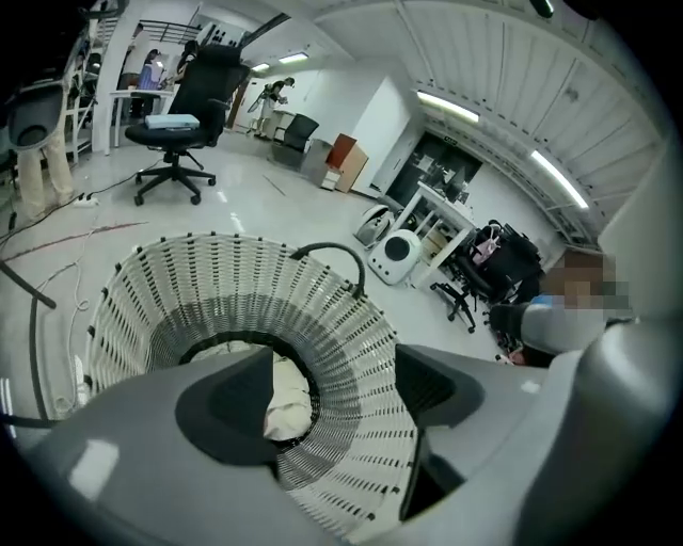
range to the spot at (331, 204) = 2.11 m
the spot at (465, 341) range from camera = 1.17 m
direct distance the spot at (254, 192)–the spot at (278, 231) = 0.66 m
nearer of the spot at (278, 231) and the spot at (347, 218) = the spot at (278, 231)
camera range to the spot at (254, 192) = 1.34 m
the spot at (364, 148) depth = 2.81 m
